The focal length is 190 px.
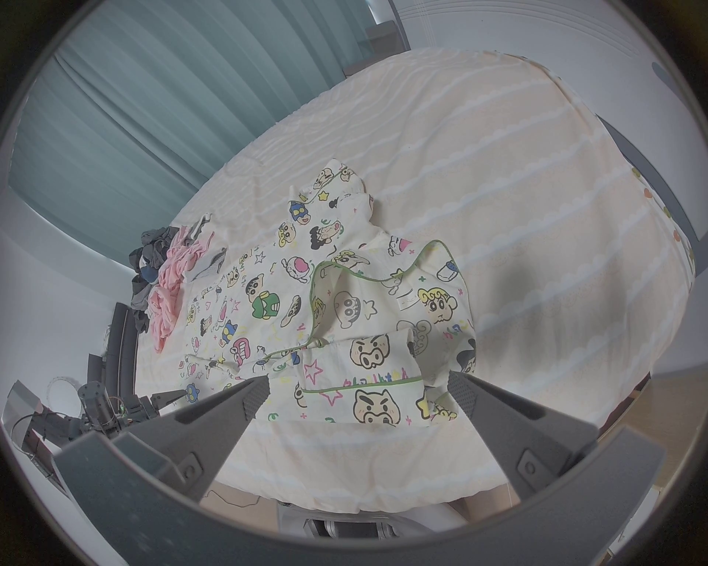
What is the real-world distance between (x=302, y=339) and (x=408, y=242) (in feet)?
0.622

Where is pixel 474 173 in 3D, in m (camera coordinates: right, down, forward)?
(0.173, -0.157, 0.222)

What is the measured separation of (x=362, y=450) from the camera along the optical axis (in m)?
0.169

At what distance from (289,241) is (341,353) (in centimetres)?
22.5

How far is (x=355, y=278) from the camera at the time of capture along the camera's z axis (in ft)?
0.837

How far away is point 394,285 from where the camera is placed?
22.3 centimetres

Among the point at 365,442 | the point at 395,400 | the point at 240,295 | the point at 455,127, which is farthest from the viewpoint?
the point at 240,295

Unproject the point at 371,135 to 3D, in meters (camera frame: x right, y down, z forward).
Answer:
(0.040, -0.336, 0.365)

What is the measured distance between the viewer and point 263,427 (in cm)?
22.5

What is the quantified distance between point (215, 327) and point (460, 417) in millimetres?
441

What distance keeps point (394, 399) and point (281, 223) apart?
371 mm

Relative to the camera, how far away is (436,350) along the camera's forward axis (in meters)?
0.186

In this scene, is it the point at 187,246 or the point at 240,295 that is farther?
the point at 187,246

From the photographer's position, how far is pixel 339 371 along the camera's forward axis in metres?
0.190

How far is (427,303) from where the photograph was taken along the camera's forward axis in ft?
0.655

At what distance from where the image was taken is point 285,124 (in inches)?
27.82

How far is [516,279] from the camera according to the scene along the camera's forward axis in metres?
0.170

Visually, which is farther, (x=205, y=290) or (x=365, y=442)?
(x=205, y=290)

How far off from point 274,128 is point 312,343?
1085mm

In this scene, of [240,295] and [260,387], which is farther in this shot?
[240,295]

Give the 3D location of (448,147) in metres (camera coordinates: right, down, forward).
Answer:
(0.151, -0.215, 0.245)

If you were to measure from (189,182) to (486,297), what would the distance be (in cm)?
188.0

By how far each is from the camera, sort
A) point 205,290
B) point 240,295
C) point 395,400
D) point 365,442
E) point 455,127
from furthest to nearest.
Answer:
1. point 205,290
2. point 240,295
3. point 455,127
4. point 365,442
5. point 395,400
